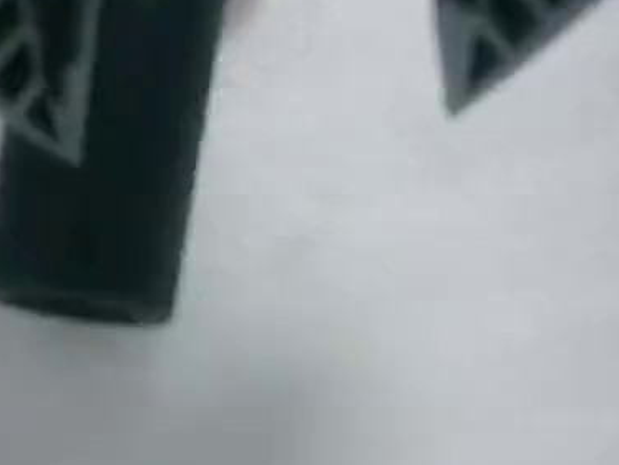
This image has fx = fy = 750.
closest to cam between the spot at pixel <516, 88> and the spot at pixel <12, 20>?

spot at pixel <12, 20>

How far does the spot at pixel <502, 40> lie from the point of view of this shot in millimetres? A rough figure will do. Just the number.

80

For this image, determine the depth of the spot at pixel <482, 85>. [millimetres] A rough figure will do. Just the number.

87

Which lies at the greater depth: the spot at pixel <515, 9> or the spot at pixel <228, 80>?

spot at pixel <228, 80>

Could you estimate how far the spot at pixel <52, 47> is from the camera in millimetres? A rough figure will do. Just the number.

81

Let me check the distance from the spot at pixel <502, 40> to the spot at pixel <12, 20>. [millimetres] A rough figure will do. Just the number.

51

